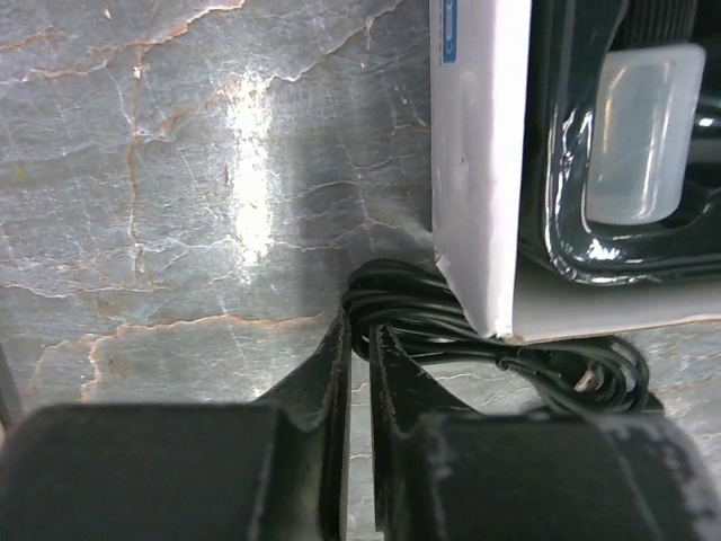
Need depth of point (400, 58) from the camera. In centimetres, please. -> 12.0
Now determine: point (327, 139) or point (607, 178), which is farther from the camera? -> point (327, 139)
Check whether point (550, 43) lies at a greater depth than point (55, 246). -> No
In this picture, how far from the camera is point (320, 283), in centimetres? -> 14.7
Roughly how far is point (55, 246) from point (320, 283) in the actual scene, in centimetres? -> 8.3
